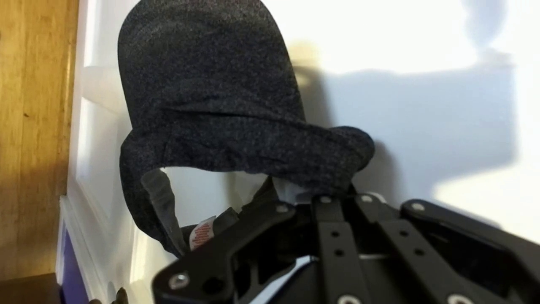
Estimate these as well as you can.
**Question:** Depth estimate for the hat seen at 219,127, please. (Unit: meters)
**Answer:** It's roughly 0.143m from the lens.

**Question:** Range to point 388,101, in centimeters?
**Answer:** About 20.6cm.

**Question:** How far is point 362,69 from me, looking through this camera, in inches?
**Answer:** I'd estimate 8.7in.

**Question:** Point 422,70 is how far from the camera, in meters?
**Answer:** Point 422,70 sits about 0.189m away.

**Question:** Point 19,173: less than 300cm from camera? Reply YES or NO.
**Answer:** YES.

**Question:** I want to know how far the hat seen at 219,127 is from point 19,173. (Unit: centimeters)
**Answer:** They're about 147.3cm apart.

